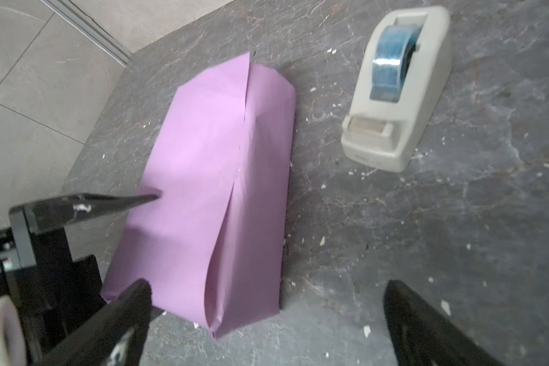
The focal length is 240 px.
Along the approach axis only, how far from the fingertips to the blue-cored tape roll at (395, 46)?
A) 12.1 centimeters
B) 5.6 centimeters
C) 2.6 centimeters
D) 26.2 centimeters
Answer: A) 12.1 centimeters
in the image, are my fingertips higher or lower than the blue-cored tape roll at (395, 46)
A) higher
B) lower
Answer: B) lower
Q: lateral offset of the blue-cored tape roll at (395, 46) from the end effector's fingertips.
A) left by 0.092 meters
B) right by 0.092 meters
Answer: B) right by 0.092 meters
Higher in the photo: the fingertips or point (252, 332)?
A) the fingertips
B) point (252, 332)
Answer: A) the fingertips
